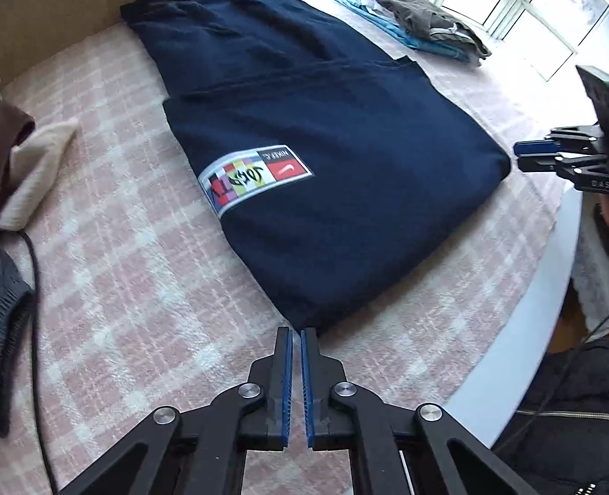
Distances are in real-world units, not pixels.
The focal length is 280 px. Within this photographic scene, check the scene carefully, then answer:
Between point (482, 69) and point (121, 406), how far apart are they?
767mm

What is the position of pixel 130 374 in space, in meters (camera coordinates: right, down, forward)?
(-0.103, 0.074, 0.126)

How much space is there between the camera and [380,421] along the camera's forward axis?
0.060m

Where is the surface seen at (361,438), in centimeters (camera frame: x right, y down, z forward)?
(1.4, 4.6, 5.4)

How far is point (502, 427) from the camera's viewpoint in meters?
0.143

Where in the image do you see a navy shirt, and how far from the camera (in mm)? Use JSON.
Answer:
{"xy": [322, 175], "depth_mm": 180}

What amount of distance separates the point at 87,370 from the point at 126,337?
0.124ft

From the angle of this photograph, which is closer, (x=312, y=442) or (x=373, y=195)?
(x=312, y=442)

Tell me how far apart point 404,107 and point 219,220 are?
201 mm

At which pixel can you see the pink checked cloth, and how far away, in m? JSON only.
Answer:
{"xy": [130, 300], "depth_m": 0.145}

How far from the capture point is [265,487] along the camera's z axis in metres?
0.101

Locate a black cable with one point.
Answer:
[35, 319]

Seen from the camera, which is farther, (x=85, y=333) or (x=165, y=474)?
(x=85, y=333)

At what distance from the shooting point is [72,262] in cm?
14.2

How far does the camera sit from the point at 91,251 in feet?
0.488

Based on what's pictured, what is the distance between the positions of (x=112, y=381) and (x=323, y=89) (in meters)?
0.278

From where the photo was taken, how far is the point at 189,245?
16.7 centimetres

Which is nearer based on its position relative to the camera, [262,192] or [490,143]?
[262,192]

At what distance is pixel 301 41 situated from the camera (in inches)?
9.83

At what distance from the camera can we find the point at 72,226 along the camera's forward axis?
0.150 m
